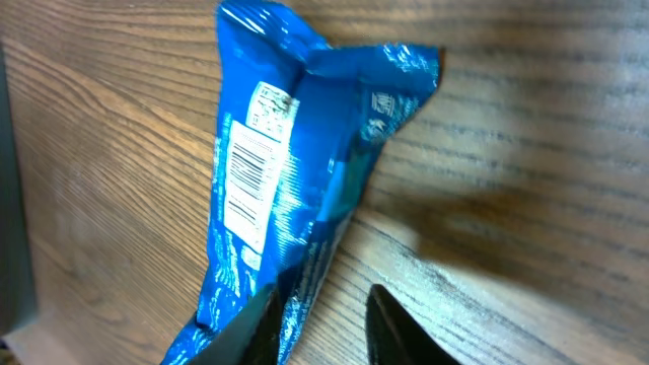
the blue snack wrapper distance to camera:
96 millimetres
